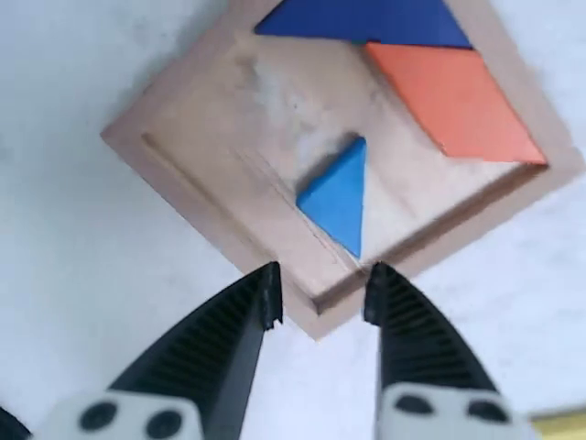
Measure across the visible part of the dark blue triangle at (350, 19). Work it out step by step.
True span ~ 6.5 cm
Edges: (266, 16), (457, 24)
Apparent span = sqrt((457 - 266)**2 + (24 - 16)**2) = 191 px
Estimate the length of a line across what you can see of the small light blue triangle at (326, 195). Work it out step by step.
True span ~ 2.6 cm
Edges: (298, 194), (363, 198)
Apparent span = sqrt((363 - 298)**2 + (198 - 194)**2) = 65 px
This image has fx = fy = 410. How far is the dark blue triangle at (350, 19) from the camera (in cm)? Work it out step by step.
Depth = focal length * true span / apparent span = 410 * 6.5 / 191 = 14.0 cm
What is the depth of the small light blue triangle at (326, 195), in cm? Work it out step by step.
Depth = focal length * true span / apparent span = 410 * 2.6 / 65 = 16.4 cm
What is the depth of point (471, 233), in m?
0.173
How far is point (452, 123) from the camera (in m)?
0.154
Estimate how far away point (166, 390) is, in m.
0.084
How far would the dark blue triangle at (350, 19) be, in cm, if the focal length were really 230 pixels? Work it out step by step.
Depth = focal length * true span / apparent span = 230 * 6.5 / 191 = 7.8 cm
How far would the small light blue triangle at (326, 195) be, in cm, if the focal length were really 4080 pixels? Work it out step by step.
Depth = focal length * true span / apparent span = 4080 * 2.6 / 65 = 163.2 cm
